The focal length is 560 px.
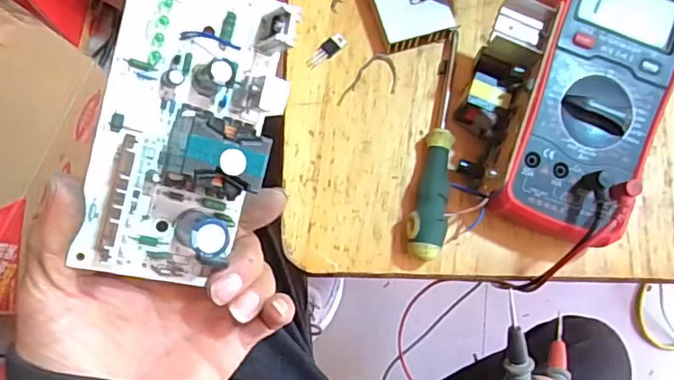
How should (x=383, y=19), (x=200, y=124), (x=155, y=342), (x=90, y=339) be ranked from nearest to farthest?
1. (x=200, y=124)
2. (x=90, y=339)
3. (x=155, y=342)
4. (x=383, y=19)

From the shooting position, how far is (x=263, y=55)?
289 mm

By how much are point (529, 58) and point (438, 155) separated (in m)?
0.079

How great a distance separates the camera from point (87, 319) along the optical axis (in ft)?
0.876

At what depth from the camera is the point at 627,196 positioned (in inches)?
12.31

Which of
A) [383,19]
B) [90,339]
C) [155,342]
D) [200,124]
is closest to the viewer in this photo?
[200,124]

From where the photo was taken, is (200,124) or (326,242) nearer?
(200,124)

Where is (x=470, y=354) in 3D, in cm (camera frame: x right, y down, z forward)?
(21.7, 26.8, 87.1)

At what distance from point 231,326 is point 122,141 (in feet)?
0.379

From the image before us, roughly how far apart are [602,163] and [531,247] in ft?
0.231

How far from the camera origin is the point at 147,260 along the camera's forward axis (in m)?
0.272

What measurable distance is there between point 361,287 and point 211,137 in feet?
2.226

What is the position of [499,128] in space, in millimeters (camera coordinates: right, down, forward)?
(101, -37, 343)

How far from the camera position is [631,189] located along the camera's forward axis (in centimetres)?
31.1

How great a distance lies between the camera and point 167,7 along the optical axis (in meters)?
0.265

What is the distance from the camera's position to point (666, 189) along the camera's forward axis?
37.3 centimetres

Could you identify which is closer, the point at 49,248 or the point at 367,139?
the point at 49,248

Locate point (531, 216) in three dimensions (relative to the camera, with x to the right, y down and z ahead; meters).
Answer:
(0.120, 0.017, 0.335)

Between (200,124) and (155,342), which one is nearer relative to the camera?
(200,124)

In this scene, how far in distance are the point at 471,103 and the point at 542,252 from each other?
11.0 centimetres

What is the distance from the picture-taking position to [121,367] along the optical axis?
28.1 cm

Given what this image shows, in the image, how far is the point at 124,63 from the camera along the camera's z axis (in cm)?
26.1
